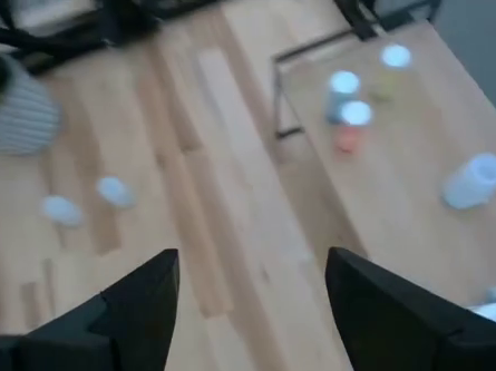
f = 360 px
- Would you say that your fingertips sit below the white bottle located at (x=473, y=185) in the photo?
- Yes.
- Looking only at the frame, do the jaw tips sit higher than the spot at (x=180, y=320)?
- Yes.
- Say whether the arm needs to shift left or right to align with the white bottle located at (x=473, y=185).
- Right.
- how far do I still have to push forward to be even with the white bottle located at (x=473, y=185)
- About 0.208 metres.
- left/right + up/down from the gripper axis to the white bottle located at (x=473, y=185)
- Right by 0.212 metres / down by 0.041 metres.
